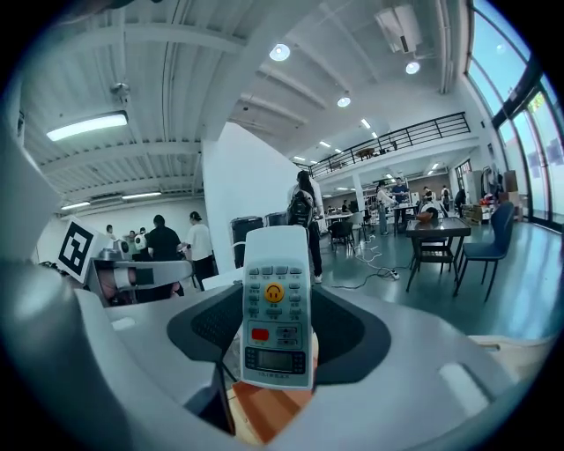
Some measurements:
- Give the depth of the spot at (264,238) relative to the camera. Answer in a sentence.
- The estimated depth of the spot at (264,238) from the camera is 10.5 cm.
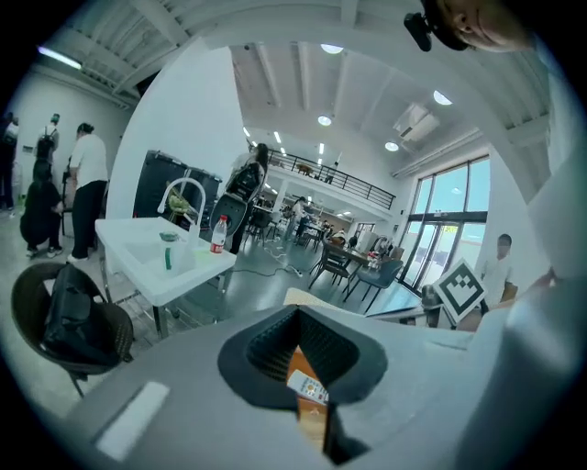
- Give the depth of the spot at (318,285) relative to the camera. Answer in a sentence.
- The estimated depth of the spot at (318,285) from the camera is 193.9 cm.
